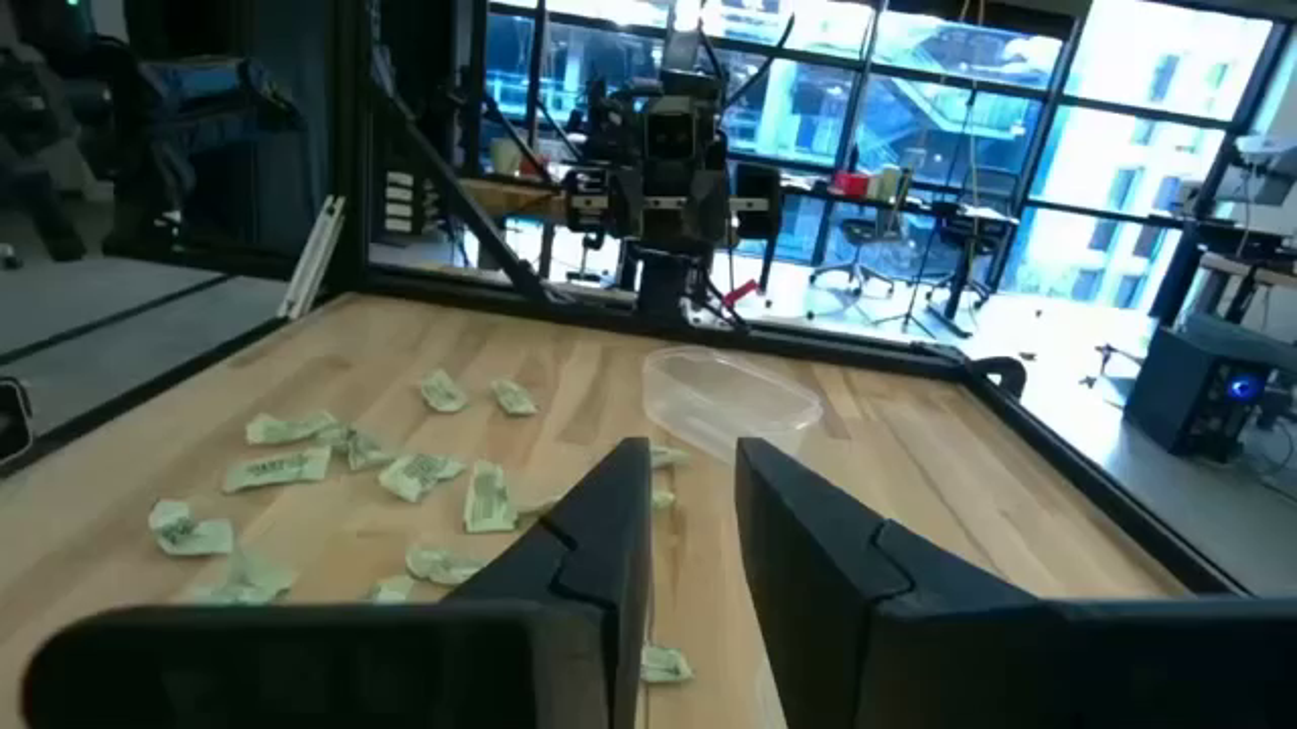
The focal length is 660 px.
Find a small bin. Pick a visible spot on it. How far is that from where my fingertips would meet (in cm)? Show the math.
Where the fingertips would meet: at (707, 472), depth ≈ 10.9 cm
Small bin: at (718, 401), depth ≈ 54.7 cm
Forward = object depth − fingertip depth = 54.7 − 10.9 = 43.8 cm
Right of the fingertips ≈ 5.1 cm
Down from the fingertips ≈ 1.6 cm
Distance = √(forward² + right² + down²) = √(43.8² + 5.1² + 1.6²) = 44.1 cm
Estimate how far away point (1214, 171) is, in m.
3.514
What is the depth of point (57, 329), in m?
2.397
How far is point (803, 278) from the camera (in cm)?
397.0
